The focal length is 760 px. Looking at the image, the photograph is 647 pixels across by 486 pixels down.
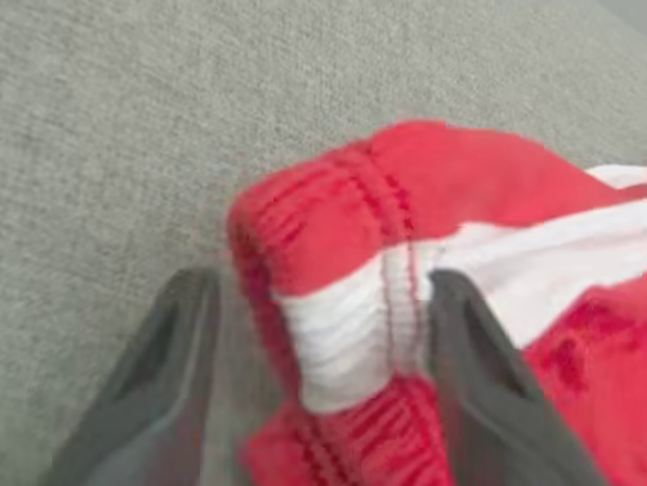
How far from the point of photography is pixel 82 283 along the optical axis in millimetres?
122

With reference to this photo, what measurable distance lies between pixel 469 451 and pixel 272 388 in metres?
0.053

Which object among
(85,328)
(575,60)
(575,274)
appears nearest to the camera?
(85,328)

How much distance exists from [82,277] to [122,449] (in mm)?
52

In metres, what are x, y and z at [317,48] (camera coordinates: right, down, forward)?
(-0.001, -0.047, 0.183)

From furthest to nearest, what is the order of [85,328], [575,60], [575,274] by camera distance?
[575,60], [575,274], [85,328]

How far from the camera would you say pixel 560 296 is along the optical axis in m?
0.163

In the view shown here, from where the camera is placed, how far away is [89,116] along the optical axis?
0.137 meters

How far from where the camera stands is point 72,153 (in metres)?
0.132

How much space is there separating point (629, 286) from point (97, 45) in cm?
13.3

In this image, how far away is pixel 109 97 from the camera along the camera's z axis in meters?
0.141

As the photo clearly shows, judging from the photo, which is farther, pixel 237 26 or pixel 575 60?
pixel 575 60

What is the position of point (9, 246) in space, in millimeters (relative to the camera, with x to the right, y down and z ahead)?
(-48, 0, 118)

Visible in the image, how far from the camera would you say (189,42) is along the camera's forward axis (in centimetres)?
16.0

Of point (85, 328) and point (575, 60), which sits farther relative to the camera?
point (575, 60)

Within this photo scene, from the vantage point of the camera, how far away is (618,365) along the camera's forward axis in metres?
0.180

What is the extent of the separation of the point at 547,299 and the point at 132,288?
0.085m

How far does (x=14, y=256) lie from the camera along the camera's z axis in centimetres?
11.8

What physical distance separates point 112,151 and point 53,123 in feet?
0.036

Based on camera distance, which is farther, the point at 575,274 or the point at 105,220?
the point at 575,274

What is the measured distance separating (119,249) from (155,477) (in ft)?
0.188

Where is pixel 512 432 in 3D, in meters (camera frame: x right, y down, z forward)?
(0.020, 0.020, 0.079)

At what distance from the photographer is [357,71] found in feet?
0.612
